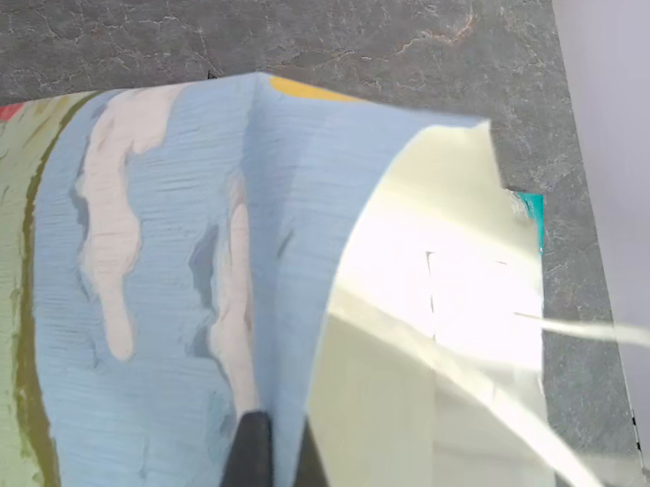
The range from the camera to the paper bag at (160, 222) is 0.123 metres.
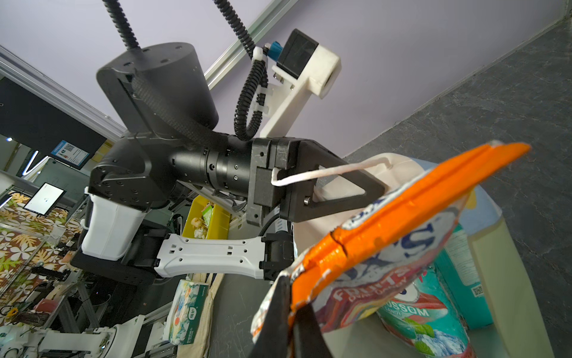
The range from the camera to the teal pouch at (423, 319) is 0.181 metres.
